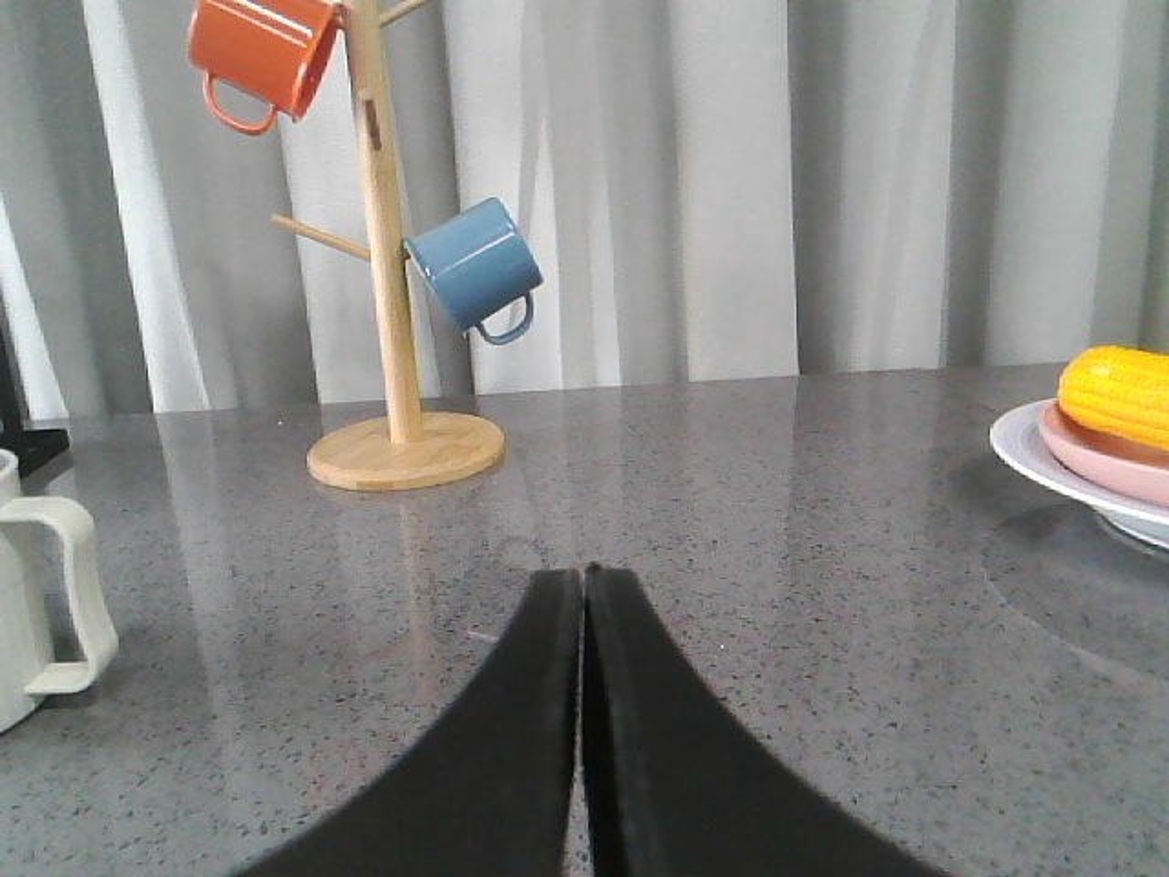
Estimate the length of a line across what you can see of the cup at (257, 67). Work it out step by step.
Actual span ≈ 7.0 cm
Opposite edges: (198, 67), (324, 67)
Span in pixels = 324 − 198 = 126 px
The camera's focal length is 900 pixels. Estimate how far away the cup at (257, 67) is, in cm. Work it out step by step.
Depth = focal length × actual span / span in pixels = 900 × 7.0 / 126 = 50.0 cm
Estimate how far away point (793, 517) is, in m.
0.50
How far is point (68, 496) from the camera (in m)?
0.58
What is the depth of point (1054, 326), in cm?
78.0
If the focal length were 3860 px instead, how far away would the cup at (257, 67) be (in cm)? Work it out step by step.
Depth = focal length × actual span / span in pixels = 3860 × 7.0 / 126 = 214.4 cm
